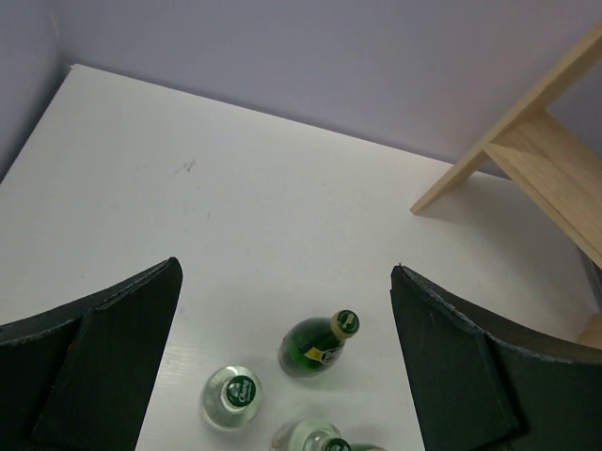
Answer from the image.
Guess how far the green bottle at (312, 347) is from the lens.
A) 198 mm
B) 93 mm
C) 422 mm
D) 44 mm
C
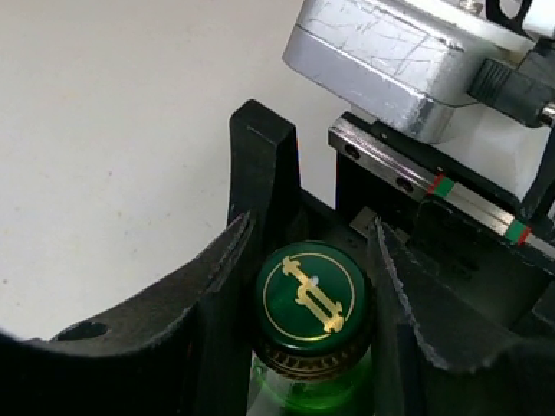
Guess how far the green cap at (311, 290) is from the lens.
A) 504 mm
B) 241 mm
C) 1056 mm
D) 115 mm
D
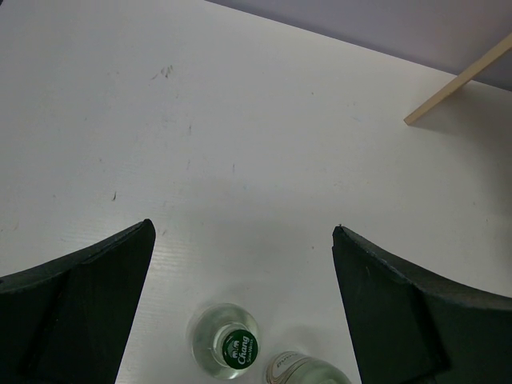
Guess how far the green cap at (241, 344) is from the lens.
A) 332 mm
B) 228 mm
B
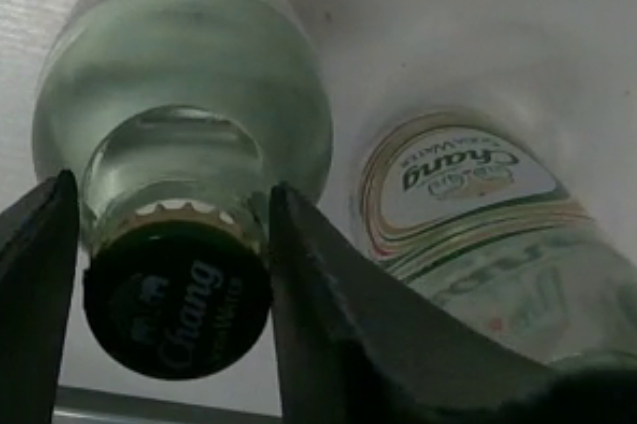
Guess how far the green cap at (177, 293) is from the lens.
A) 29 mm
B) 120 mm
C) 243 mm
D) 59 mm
B
